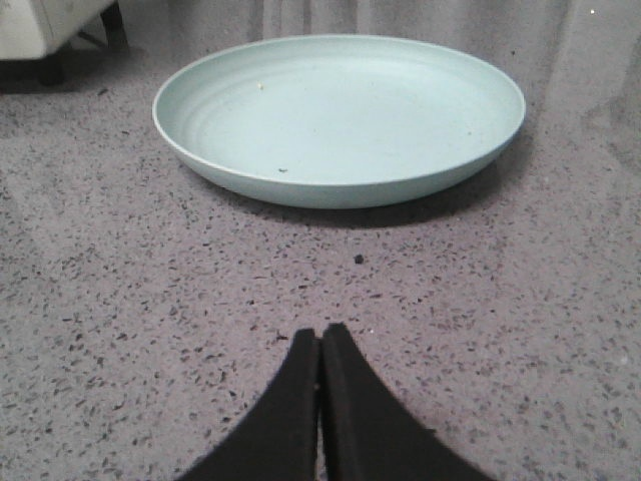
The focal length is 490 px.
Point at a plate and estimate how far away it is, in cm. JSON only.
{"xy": [312, 120], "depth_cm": 29.9}
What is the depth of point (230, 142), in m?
0.279
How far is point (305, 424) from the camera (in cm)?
7.5
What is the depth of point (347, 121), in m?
0.298
